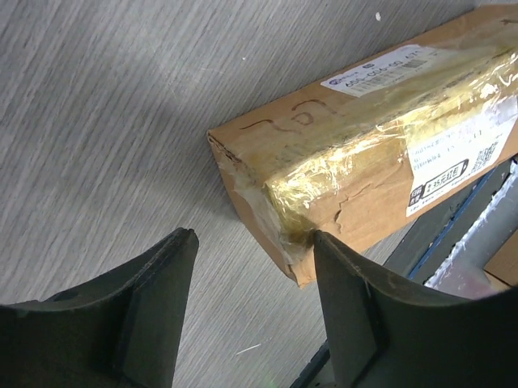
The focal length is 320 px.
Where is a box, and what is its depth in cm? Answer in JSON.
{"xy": [351, 155], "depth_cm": 13.6}
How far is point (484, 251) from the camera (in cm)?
44.0
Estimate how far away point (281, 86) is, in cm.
18.8
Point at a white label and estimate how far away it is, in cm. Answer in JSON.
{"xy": [409, 61], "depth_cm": 18.3}
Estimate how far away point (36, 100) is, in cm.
13.7
